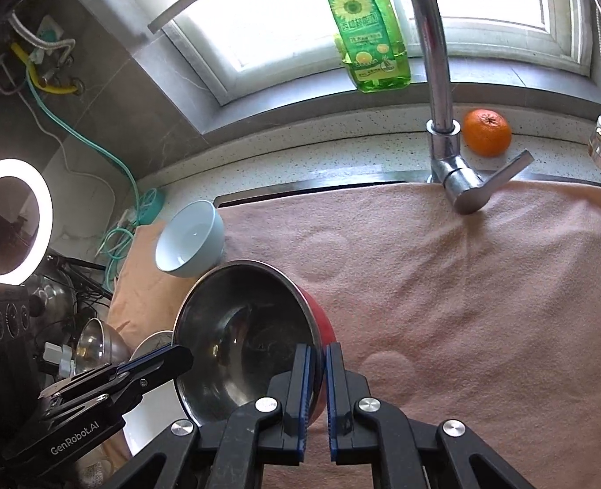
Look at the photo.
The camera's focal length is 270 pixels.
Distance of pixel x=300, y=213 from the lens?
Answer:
34.5cm
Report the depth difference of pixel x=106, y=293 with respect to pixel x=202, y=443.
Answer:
44.6cm
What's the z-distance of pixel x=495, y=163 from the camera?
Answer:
29.9cm
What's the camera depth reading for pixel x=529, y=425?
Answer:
12.5cm
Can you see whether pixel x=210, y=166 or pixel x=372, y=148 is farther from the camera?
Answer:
pixel x=210, y=166
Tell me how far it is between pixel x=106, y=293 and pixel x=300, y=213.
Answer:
49.5cm
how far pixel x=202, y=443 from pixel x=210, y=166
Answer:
59.7cm
